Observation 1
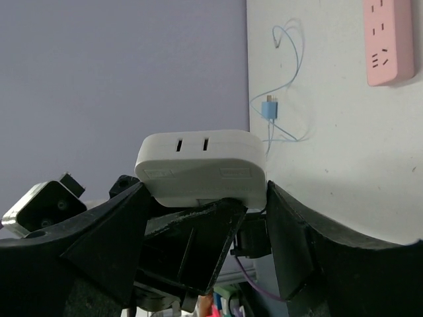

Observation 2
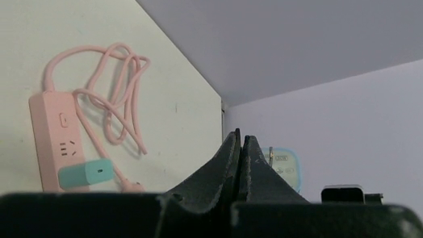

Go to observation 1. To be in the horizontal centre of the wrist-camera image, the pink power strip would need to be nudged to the left.
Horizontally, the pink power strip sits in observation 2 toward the left.
